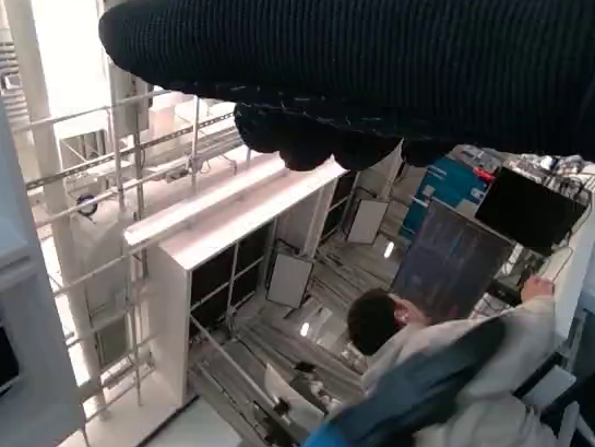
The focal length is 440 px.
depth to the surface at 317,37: 6 cm.
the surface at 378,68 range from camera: 6 cm.
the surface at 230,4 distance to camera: 7 cm.
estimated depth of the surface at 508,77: 5 cm.
